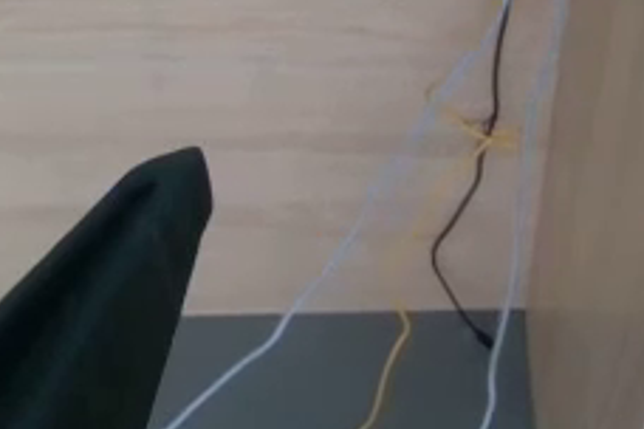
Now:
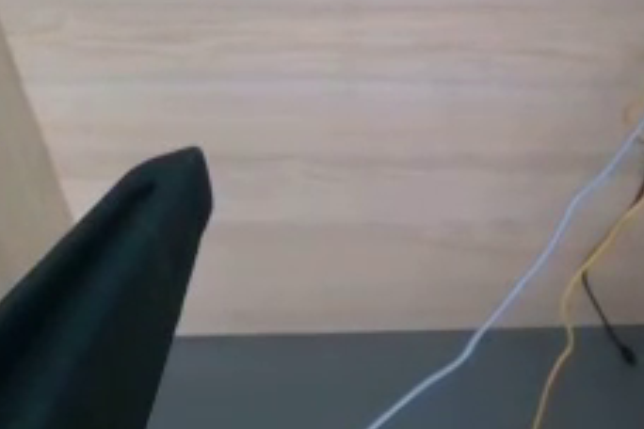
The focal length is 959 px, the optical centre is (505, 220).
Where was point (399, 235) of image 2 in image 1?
[239, 217]
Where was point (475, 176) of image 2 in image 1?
[306, 157]
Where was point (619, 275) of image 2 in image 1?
[471, 258]
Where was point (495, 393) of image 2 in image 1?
[344, 376]
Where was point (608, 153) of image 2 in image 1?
[437, 134]
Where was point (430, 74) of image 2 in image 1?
[241, 53]
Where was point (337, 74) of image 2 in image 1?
[147, 53]
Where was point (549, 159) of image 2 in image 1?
[377, 140]
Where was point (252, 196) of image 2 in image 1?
[83, 176]
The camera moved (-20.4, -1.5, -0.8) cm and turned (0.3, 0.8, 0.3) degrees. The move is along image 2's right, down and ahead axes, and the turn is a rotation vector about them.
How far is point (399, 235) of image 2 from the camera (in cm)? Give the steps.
In image 1: (239, 217)
Lens distortion: small
Corrected for the turn = (239, 217) rotated by (-0.3, -0.8, -0.3) degrees = (225, 223)
Parallax in x = 225 − 399 = -174 px
Pixels from centre = 225 − 505 = -280 px
Depth = (focal length × move right − pixels from centre × move ahead) / parallax = (959 × (-20.4) − (-280) × (-0.8)) / (-174) = (-19563.6 − 224) / (-174) = -19787.6 / (-174) = 113.7 cm
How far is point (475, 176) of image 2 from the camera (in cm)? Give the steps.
In image 1: (306, 157)
Lens distortion: small
Corrected for the turn = (306, 157) rotated by (-0.3, -0.8, -0.3) degrees = (292, 163)
Parallax in x = 292 − 475 = -183 px
Pixels from centre = 292 − 505 = -213 px
Depth = (focal length × move right − pixels from centre × move ahead) / parallax = (959 × (-20.4) − (-213) × (-0.8)) / (-183) = (-19563.6 − 170.4) / (-183) = -19734 / (-183) = 107.8 cm
